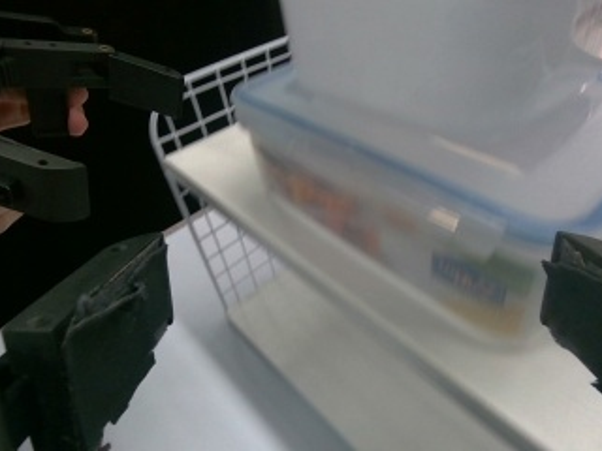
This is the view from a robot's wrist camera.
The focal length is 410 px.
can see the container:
Yes
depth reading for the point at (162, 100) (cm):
22.1
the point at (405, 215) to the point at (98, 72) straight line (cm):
17.1
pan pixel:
Not in this picture
